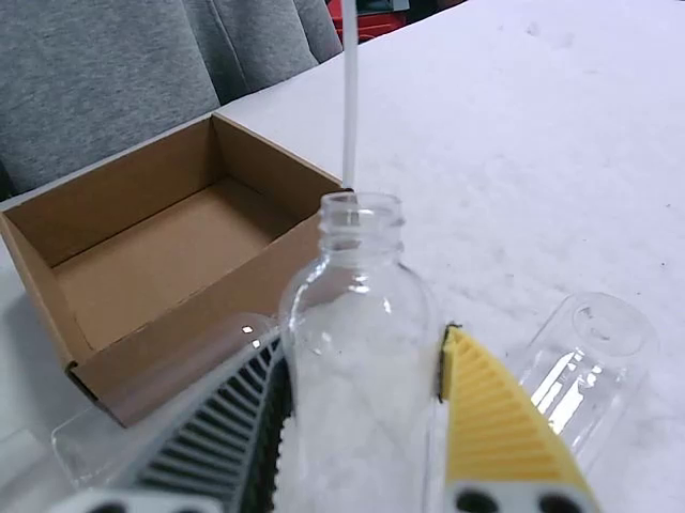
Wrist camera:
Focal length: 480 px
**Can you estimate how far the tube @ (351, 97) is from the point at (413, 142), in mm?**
That's roughly 119mm.

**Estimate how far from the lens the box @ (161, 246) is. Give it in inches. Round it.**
The depth is 15in.

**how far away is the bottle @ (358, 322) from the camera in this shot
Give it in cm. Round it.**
11cm.

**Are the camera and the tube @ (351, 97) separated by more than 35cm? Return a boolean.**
true

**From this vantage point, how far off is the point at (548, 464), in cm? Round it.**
About 8cm from the camera.

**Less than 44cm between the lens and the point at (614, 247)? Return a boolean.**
true

